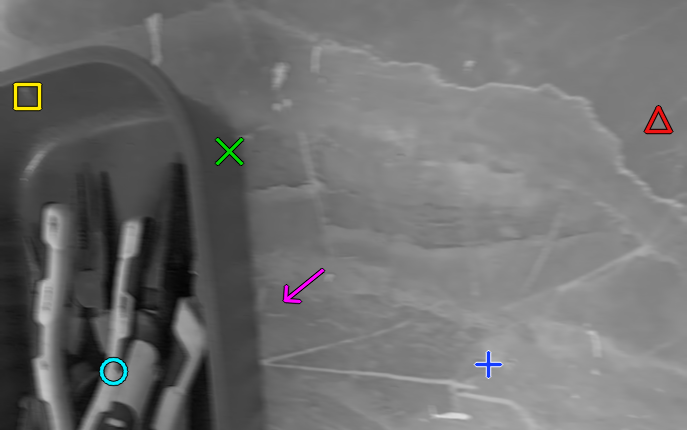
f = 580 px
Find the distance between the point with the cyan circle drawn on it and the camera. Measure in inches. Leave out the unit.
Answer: 9.5
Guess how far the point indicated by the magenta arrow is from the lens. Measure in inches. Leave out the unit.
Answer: 10.4
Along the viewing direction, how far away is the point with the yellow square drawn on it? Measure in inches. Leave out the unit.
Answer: 9.4
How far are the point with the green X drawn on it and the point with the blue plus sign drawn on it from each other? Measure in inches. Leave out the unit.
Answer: 5.1
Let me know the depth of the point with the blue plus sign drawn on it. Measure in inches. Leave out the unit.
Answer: 9.6
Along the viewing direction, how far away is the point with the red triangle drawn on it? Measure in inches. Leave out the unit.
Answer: 9.1
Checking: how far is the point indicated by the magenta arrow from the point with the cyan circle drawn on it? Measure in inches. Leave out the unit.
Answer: 3.3
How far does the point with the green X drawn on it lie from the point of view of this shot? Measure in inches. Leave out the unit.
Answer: 9.9
